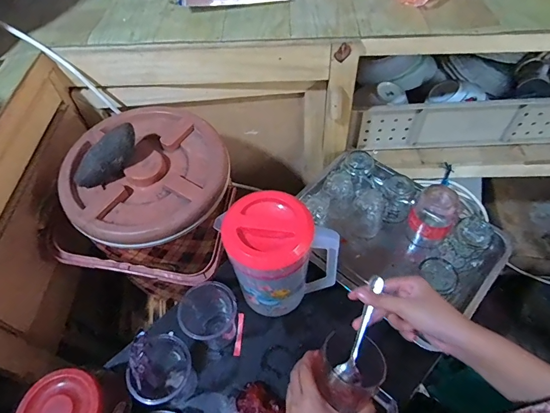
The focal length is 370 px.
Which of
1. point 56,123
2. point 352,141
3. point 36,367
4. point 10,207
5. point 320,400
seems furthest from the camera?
point 352,141

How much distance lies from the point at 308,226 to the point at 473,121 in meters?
0.608

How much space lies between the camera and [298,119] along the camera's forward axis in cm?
83.5

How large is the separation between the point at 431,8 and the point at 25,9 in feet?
2.734

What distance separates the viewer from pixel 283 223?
511mm

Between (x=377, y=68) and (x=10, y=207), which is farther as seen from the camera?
(x=377, y=68)

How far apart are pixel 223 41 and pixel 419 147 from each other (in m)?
0.536

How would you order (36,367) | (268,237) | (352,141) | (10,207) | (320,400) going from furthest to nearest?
1. (352,141)
2. (36,367)
3. (10,207)
4. (268,237)
5. (320,400)

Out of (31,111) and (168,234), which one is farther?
(31,111)

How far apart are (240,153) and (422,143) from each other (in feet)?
1.477

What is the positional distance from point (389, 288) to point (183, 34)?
0.565 m

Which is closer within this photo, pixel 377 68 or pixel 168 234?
pixel 168 234

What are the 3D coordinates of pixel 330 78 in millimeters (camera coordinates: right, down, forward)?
(106, -242, 696)

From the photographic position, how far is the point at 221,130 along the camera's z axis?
840mm

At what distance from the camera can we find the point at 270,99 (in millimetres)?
780

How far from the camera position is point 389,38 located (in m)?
0.639

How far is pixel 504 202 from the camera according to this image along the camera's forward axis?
1.320 metres

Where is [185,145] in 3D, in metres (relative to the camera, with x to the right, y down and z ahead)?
(-0.155, -0.107, 0.641)

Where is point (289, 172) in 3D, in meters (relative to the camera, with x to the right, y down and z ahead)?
(0.036, -0.086, 0.933)

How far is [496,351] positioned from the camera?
37.4cm

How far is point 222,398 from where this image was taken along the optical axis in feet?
1.848

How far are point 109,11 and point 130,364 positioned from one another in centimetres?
65.5

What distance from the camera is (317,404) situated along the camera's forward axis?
435 mm
